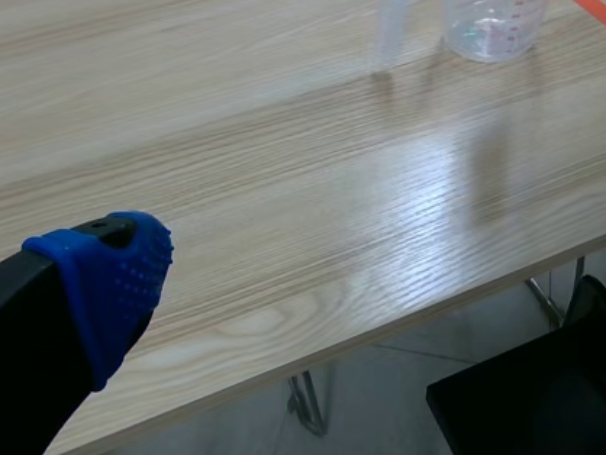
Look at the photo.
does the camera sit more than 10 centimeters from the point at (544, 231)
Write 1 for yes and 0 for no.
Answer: 1
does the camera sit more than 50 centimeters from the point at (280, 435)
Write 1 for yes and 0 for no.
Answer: 1
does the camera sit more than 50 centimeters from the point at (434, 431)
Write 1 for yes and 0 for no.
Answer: 1
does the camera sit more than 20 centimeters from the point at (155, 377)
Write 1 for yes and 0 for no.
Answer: 1
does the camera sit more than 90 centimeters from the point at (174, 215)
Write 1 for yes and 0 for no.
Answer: 0
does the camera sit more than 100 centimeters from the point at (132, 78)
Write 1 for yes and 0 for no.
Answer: 0
